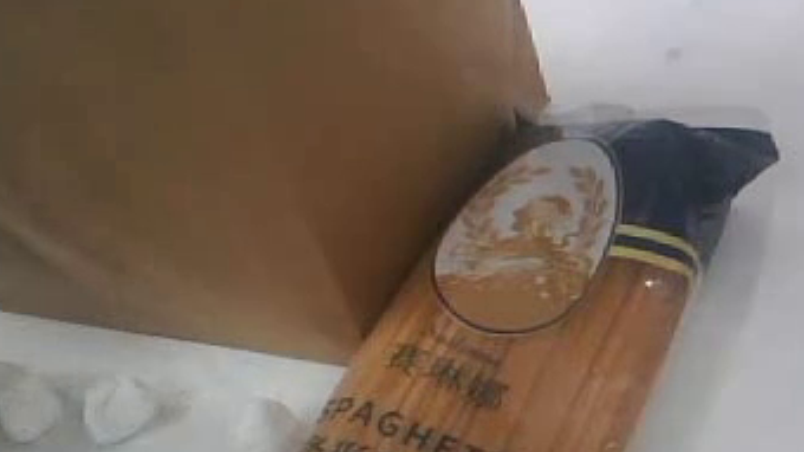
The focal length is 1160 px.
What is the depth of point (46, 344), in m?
0.402
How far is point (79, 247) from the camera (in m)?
0.357
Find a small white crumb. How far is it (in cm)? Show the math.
Location: (121, 408)
Endpoints: (83, 410), (159, 410)
Span in the image = 159 - 83 = 76 px
Real span ≈ 2.3 cm
Depth = focal length × real span / span in the image = 1160 × 2.3 / 76 = 35.1 cm
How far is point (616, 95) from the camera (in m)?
0.421
